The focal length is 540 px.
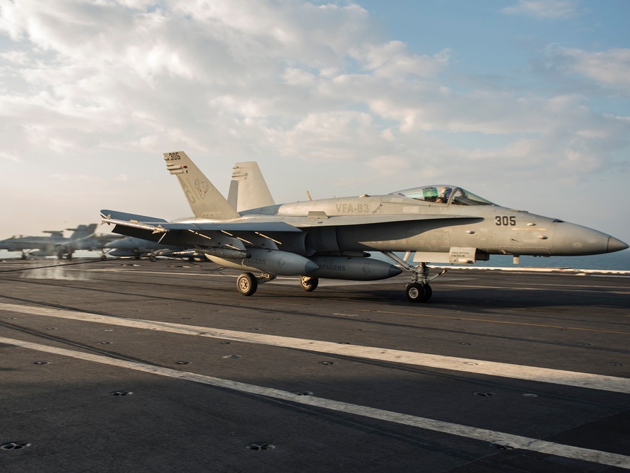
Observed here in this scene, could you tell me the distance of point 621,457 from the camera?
4.03 meters

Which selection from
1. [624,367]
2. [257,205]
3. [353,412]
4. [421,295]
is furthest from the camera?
[257,205]

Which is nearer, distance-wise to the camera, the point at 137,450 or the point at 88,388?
the point at 137,450

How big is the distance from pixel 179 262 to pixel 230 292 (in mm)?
27091

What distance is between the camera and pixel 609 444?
4.30 meters

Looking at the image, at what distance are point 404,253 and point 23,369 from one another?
1177 centimetres

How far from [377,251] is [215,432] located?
496 inches

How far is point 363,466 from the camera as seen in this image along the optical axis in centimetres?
391

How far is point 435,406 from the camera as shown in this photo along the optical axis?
5.37m

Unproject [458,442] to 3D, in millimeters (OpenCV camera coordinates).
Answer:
(1177, 1684, 4385)

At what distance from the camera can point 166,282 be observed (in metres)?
23.1

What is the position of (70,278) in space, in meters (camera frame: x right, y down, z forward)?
(-11.35, 1.96, 25.32)

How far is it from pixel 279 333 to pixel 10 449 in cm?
595

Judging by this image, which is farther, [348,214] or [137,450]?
[348,214]

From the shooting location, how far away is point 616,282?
25.4 m

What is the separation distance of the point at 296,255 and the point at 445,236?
4426 millimetres

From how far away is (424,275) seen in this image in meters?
15.7

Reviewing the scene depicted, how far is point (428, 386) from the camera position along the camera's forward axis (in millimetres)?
6187

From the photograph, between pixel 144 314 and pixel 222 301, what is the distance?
3.36 m

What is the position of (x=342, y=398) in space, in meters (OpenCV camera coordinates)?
(0.29, 1.70, 5.66)

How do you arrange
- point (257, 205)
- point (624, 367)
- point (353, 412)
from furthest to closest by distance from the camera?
point (257, 205)
point (624, 367)
point (353, 412)

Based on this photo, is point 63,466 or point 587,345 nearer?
point 63,466

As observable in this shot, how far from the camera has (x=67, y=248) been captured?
47.5 metres
